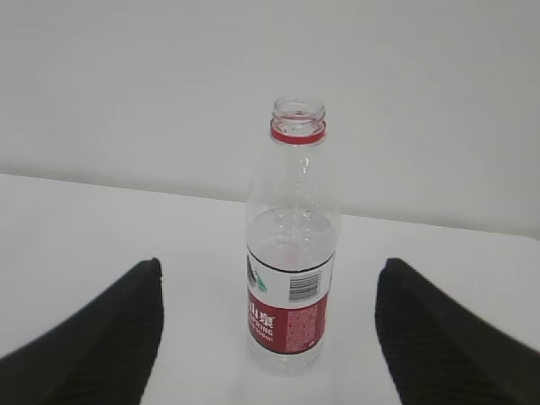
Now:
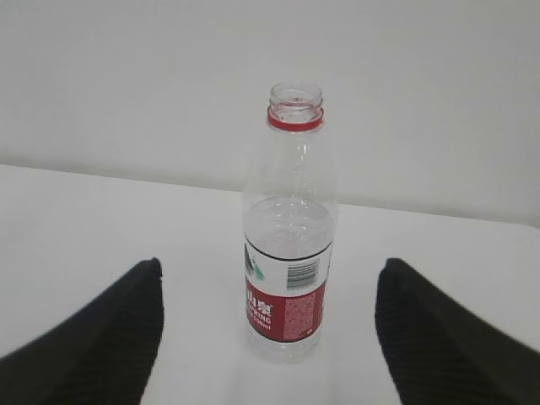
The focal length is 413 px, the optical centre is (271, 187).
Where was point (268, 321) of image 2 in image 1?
[270, 333]
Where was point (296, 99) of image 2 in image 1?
[299, 113]
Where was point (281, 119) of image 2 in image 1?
[284, 132]
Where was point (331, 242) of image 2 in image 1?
[333, 254]
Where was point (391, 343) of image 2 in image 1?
on the gripper
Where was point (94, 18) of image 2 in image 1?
[99, 32]
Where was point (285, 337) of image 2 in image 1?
[287, 349]
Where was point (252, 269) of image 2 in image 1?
[255, 280]
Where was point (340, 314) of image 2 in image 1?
[342, 326]
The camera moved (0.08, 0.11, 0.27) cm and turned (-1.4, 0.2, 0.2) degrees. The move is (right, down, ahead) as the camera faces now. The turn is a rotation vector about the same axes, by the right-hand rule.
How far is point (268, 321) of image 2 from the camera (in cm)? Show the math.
Match in image 1: (270, 333)
Lens distortion: small
Corrected for the turn = (270, 333) rotated by (1.4, -0.2, -0.2) degrees = (269, 322)
Shift in x = 269 - 268 = 1 px, too small to triangulate
Estimated depth ~ 30.6 cm
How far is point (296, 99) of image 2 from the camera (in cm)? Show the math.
Match in image 1: (299, 113)
Lens distortion: small
Corrected for the turn = (299, 113) rotated by (1.4, -0.2, -0.2) degrees = (297, 102)
Shift in y = 102 - 99 = 3 px, too small to triangulate
Estimated depth ~ 22.7 cm
